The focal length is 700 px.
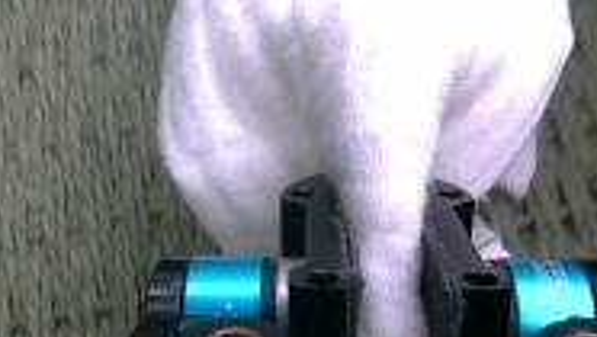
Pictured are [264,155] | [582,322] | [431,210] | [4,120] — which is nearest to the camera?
[582,322]

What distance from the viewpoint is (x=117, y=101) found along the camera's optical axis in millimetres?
188

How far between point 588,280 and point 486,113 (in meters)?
0.06

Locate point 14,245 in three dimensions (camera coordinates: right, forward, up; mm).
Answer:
(-71, 174, -19)

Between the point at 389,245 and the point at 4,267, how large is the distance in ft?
0.38

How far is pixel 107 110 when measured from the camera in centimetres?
18.7

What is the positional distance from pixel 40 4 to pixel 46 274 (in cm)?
8.0

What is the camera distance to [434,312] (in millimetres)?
87

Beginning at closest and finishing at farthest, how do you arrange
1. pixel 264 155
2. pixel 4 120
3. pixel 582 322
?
1. pixel 582 322
2. pixel 264 155
3. pixel 4 120

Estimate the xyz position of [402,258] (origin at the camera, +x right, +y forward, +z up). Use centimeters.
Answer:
(1.4, 9.5, -1.2)

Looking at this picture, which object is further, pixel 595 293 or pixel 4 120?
pixel 4 120

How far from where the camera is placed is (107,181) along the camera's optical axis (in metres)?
0.18

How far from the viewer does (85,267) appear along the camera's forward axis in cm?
17.1

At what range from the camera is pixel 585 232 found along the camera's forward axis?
169 millimetres

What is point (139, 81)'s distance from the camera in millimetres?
190

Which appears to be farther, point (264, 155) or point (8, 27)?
point (8, 27)

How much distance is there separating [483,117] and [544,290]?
5.7cm

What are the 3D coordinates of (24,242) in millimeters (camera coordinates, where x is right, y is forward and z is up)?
(-69, 174, -19)

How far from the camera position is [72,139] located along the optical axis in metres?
0.18

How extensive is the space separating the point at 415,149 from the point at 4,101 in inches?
5.14

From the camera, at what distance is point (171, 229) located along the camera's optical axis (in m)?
0.17

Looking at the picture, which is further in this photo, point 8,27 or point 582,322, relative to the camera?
point 8,27
